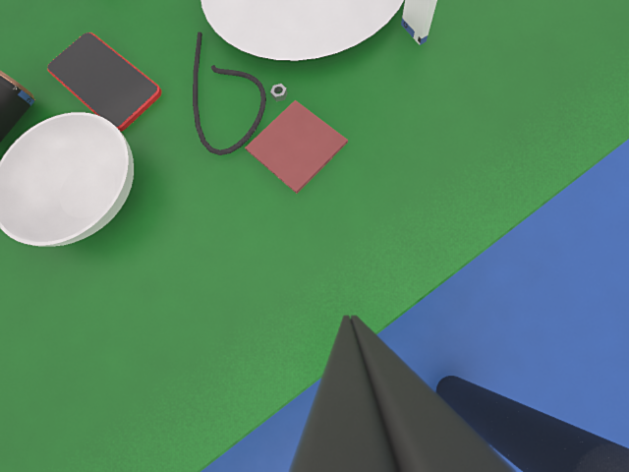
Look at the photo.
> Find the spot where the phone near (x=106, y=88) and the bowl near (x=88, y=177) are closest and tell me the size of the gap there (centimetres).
1.9
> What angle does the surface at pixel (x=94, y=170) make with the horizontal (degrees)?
0
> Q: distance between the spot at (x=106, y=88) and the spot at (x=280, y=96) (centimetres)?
21.7
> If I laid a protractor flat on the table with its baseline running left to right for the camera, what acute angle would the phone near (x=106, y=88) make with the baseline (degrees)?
41
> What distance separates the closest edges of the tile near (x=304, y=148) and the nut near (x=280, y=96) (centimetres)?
1.3
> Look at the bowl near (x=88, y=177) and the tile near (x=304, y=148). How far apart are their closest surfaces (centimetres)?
11.4
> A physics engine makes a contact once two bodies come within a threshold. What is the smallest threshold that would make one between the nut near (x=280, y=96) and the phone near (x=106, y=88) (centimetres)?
13.7
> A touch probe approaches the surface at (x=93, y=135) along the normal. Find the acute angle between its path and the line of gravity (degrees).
42
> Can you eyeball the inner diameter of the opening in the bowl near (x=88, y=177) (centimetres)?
14.0
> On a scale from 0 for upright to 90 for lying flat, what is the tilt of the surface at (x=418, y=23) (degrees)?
0
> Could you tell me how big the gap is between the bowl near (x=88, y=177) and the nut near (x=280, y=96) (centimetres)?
16.1
